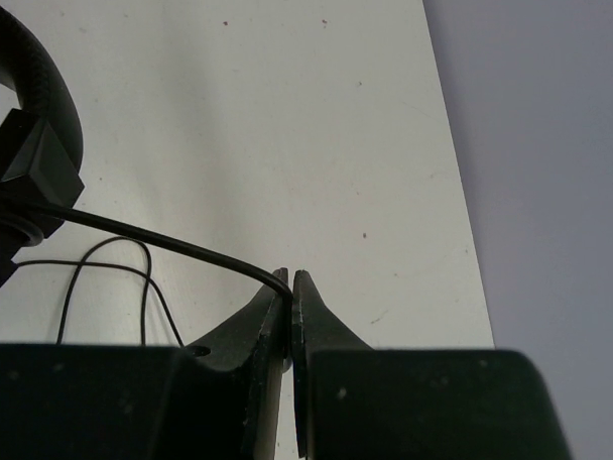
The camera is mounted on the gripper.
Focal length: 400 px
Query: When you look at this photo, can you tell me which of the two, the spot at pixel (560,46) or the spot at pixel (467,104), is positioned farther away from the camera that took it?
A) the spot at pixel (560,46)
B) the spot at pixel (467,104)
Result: B) the spot at pixel (467,104)
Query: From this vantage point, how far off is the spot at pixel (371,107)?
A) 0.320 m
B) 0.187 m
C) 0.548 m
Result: C) 0.548 m
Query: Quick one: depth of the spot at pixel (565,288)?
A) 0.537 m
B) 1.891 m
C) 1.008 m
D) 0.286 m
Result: A) 0.537 m
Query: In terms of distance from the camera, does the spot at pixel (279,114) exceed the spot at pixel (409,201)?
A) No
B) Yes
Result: A) No
